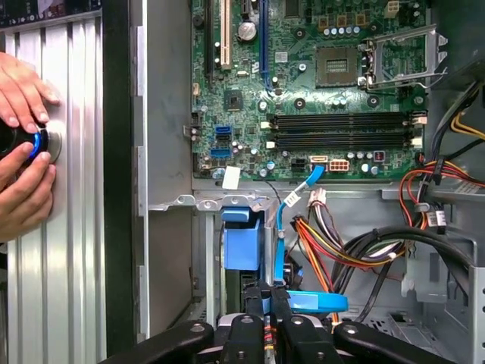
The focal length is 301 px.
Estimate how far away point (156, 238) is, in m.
0.257
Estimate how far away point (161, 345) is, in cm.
9.8
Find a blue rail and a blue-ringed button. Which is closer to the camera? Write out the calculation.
Blue rail: pixel (317, 301), depth ≈ 16.3 cm
Blue-ringed button: pixel (36, 144), depth ≈ 37.3 cm
Compare the depths: 16.3 < 37.3
Closer to the camera: blue rail
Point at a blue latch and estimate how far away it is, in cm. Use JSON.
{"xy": [243, 241], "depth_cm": 19.4}
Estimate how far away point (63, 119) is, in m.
0.394
